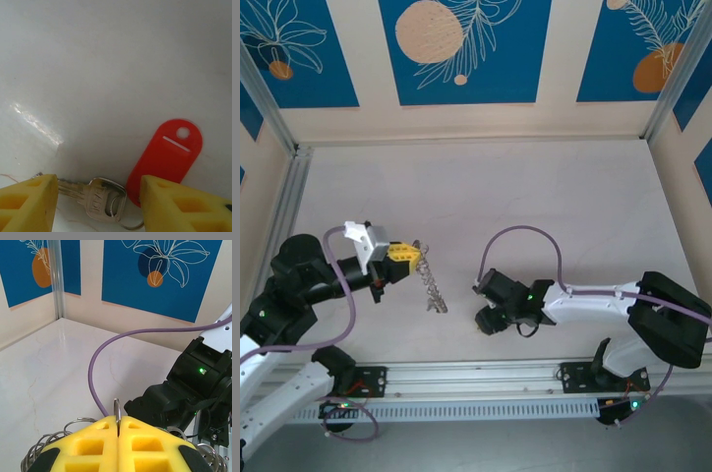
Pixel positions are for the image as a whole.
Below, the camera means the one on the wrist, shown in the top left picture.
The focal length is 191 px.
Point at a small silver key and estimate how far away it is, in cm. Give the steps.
Pixel: (96, 199)
Endpoints: (85, 211), (96, 177)
Apparent span = √((96 - 85)² + (211 - 177)²) = 36 px
True span ≈ 2.0 cm
Depth = focal length · true span / apparent span = 191 · 2.0 / 36 = 10.6 cm
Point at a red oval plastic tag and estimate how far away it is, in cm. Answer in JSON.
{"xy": [167, 155], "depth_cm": 9.2}
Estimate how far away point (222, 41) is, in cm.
8.5
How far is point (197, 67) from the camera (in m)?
0.087
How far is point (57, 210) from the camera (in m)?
0.106
